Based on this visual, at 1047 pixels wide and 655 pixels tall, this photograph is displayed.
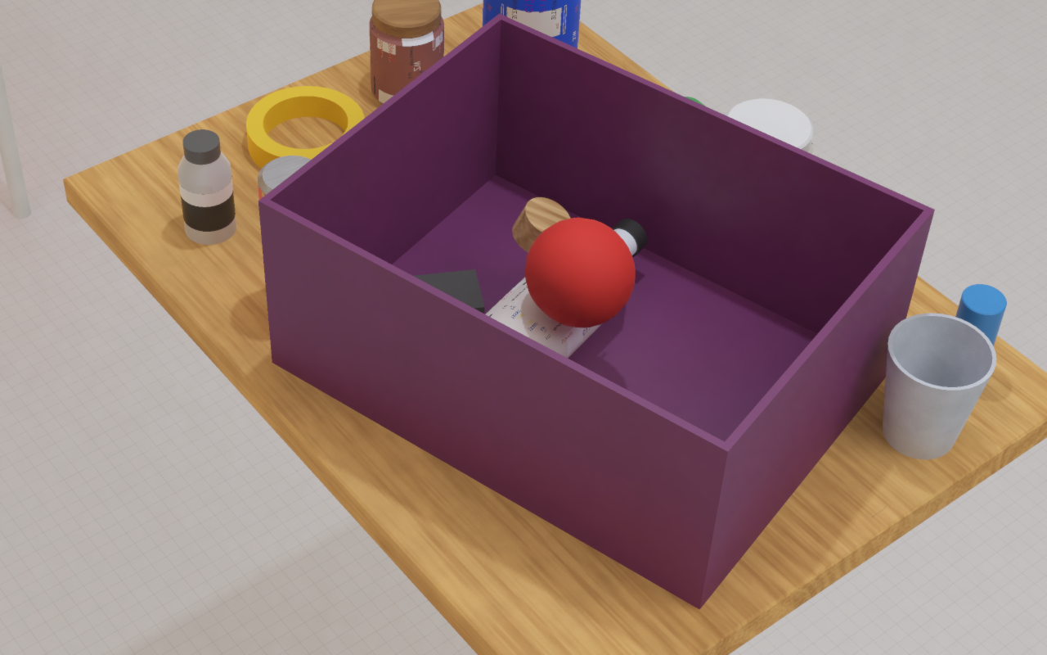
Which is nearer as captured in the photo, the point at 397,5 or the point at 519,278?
the point at 519,278

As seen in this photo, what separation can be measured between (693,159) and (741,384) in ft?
0.61

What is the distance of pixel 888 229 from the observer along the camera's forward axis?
1373 millimetres

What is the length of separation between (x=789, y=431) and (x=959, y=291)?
5.598 feet

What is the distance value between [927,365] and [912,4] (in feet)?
7.22

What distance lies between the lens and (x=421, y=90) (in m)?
1.44

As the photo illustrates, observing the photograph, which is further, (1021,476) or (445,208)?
(1021,476)

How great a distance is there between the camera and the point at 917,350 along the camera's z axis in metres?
1.40

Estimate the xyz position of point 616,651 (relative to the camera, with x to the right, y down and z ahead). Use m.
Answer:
(0.065, 0.225, 1.257)

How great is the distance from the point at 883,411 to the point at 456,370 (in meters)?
0.35

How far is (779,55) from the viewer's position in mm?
3332

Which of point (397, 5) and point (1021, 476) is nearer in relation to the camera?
point (397, 5)

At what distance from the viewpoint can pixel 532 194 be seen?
1594mm

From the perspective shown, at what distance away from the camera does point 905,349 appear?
1.39m

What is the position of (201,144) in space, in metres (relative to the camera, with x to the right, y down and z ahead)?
(-0.264, -0.150, 1.481)

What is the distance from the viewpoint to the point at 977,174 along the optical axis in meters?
3.11

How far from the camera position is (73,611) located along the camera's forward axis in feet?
7.85
